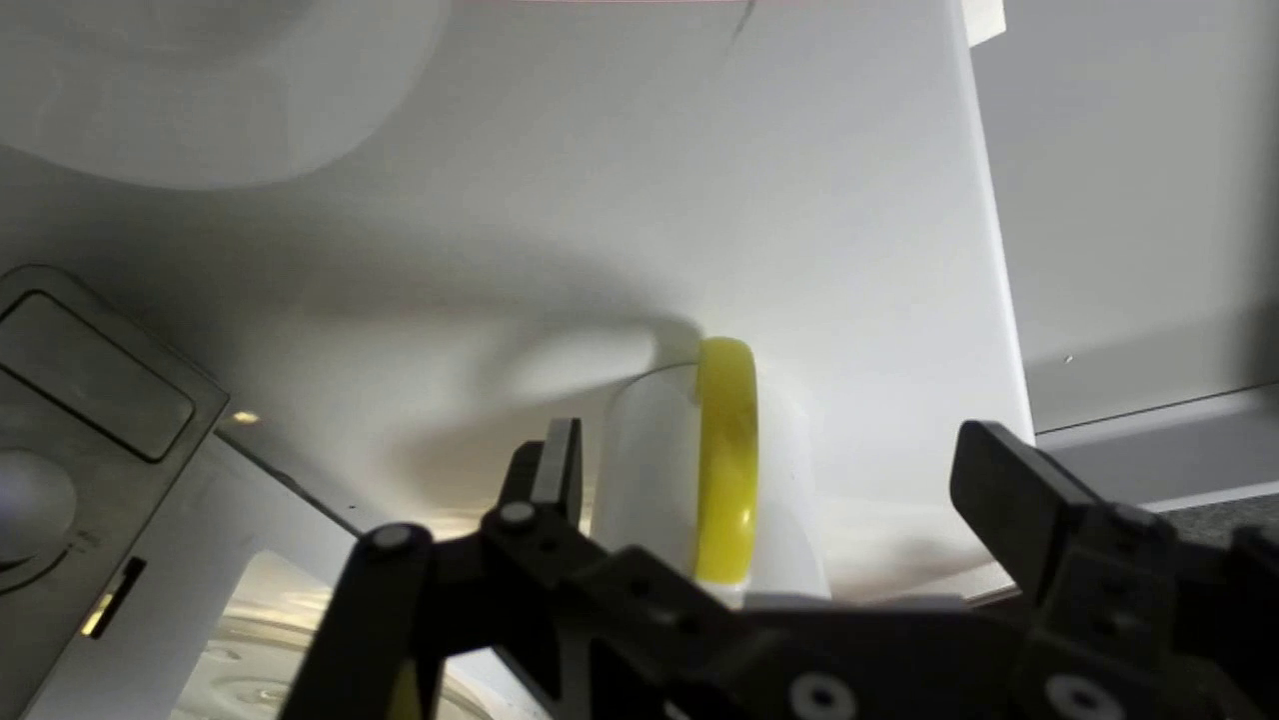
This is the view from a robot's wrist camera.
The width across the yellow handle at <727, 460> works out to 1.5 cm.
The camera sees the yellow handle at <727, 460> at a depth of 17.9 cm.
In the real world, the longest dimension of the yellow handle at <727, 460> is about 7.2 cm.
